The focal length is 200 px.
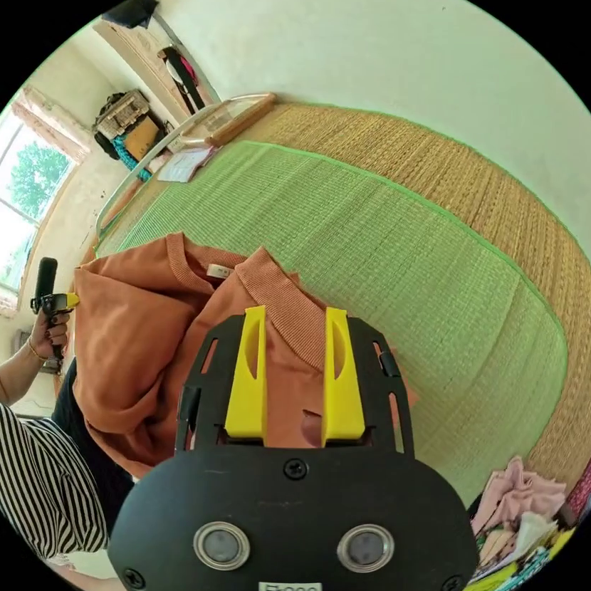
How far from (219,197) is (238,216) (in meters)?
0.134

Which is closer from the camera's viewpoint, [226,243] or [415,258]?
[415,258]

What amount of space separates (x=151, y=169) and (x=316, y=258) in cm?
277.4

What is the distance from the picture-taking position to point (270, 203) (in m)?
0.446

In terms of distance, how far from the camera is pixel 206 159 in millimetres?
641

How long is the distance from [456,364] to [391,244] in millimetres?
229

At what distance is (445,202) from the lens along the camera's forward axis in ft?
1.067

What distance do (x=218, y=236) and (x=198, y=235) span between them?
0.256 feet

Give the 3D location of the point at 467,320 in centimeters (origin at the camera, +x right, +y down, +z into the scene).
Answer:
(27.5, 3.3, 24.8)

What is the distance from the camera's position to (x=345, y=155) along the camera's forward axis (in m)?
0.441

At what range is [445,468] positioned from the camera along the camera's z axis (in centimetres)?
18.0

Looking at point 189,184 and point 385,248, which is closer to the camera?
point 385,248

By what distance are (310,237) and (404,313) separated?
22.1cm

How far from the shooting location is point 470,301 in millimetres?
255

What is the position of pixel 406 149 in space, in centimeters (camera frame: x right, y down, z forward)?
(28.0, -38.4, 39.5)

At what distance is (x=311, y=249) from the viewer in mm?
373

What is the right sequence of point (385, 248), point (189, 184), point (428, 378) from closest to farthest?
point (428, 378)
point (385, 248)
point (189, 184)

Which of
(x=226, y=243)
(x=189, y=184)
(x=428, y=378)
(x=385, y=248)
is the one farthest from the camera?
(x=189, y=184)

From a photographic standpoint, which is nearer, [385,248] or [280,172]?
[385,248]

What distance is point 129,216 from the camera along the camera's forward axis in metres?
0.750

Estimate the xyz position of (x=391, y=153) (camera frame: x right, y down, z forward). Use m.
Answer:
(0.238, -0.362, 0.402)

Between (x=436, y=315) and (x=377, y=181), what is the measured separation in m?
0.306

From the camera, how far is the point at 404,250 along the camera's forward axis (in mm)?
320
